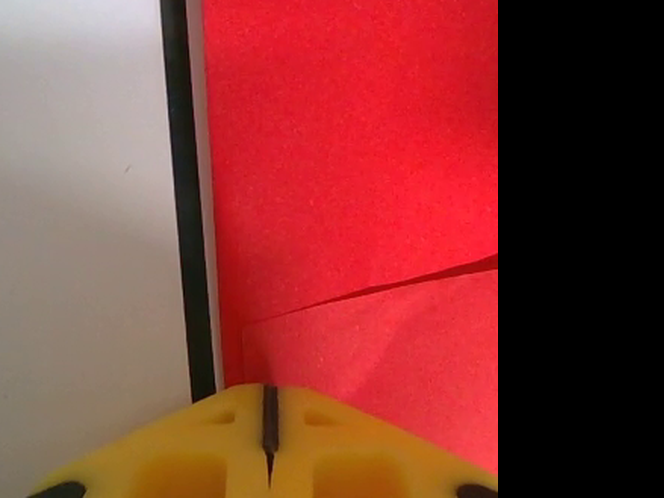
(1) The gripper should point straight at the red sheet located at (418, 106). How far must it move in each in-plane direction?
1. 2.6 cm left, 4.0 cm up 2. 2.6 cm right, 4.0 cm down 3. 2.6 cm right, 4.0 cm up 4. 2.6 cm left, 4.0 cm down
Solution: 3. 2.6 cm right, 4.0 cm up
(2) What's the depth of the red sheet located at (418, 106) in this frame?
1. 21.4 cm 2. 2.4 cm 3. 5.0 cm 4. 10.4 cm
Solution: 4. 10.4 cm
